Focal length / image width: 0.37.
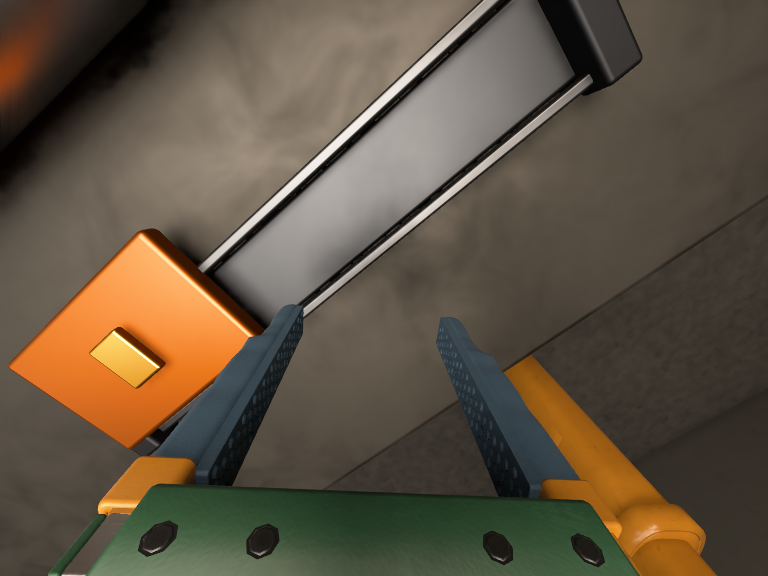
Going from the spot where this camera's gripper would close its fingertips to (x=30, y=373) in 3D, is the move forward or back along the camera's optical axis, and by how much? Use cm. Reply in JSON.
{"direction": "forward", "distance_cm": 3.2}

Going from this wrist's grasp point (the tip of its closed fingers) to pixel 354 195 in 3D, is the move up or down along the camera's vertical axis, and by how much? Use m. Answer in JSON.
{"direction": "up", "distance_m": 0.078}

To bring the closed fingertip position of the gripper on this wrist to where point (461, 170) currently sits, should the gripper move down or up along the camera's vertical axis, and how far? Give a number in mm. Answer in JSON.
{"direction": "up", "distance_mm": 93}

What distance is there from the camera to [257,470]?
0.271 meters

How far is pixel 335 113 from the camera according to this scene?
183 mm

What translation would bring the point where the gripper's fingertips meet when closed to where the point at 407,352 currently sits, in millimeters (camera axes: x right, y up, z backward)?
(25, -30, -71)

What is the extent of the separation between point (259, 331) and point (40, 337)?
0.437 ft

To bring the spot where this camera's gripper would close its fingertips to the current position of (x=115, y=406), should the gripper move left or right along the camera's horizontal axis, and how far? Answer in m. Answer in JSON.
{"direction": "left", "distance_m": 0.178}

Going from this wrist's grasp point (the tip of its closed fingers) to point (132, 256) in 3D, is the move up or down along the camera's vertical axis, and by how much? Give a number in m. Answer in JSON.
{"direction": "up", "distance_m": 0.039}

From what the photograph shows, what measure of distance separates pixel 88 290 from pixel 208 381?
0.288 feet

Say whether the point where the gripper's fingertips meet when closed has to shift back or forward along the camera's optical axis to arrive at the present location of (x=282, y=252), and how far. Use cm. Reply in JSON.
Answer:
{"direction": "forward", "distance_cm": 3.4}

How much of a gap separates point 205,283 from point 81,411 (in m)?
0.133

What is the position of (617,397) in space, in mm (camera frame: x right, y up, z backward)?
(1009, -473, -1316)

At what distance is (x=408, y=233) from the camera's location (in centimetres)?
19.0

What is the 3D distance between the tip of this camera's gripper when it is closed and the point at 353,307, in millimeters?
59

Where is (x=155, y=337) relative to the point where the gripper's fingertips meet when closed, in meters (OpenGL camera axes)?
(-0.138, -0.011, -0.027)

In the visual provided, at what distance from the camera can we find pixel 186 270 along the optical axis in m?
0.183

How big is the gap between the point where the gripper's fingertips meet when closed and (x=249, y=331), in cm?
8.5

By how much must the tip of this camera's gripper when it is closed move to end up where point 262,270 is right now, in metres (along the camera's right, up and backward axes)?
(-0.075, 0.032, -0.037)

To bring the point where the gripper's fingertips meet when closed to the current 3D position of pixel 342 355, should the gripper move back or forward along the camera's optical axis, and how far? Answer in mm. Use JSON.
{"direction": "forward", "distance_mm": 69}
